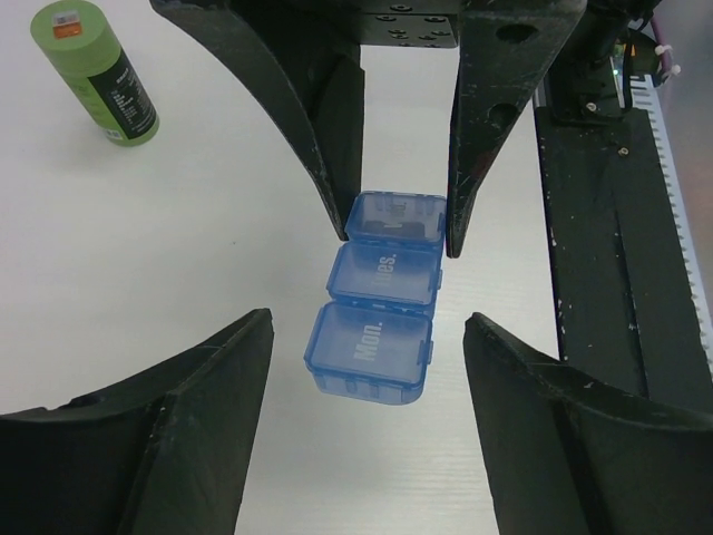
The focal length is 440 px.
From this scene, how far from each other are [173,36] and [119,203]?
197 mm

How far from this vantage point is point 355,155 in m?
0.179

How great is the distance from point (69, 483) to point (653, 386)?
38.9 centimetres

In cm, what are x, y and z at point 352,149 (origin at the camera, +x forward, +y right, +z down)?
(17.4, -0.4, -4.7)

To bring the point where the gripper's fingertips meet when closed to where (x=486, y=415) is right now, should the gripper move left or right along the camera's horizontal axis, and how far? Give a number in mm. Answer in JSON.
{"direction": "right", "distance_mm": 34}

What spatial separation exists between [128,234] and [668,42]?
0.593 meters

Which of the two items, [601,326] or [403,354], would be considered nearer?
[403,354]

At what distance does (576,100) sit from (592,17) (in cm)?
7.3

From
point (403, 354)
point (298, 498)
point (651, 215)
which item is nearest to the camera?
point (403, 354)

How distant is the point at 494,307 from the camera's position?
0.356 m

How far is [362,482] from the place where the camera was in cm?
30.3

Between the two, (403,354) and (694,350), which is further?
(694,350)

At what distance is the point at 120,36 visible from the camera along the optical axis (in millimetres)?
437

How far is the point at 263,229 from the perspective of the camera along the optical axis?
369mm

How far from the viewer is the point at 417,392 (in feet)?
0.447

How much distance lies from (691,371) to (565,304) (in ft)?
0.350

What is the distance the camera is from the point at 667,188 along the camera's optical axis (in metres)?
0.404

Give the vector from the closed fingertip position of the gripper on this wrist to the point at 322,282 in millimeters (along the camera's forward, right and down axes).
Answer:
(206, -33, -7)

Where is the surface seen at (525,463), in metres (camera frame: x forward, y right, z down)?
(0.094, 0.035, 0.042)

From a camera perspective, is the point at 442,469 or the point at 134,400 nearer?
the point at 134,400

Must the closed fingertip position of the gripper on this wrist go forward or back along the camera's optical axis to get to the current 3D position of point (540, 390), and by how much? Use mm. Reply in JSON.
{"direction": "back", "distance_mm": 64}

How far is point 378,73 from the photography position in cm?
43.9

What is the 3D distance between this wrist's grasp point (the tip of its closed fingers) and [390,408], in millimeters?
193

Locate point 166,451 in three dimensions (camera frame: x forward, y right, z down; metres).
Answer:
(0.075, -0.034, 0.032)

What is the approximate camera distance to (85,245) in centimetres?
35.4

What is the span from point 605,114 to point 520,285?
0.205 meters

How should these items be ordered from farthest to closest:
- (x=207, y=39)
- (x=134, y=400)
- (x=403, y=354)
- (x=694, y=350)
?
(x=694, y=350), (x=403, y=354), (x=207, y=39), (x=134, y=400)
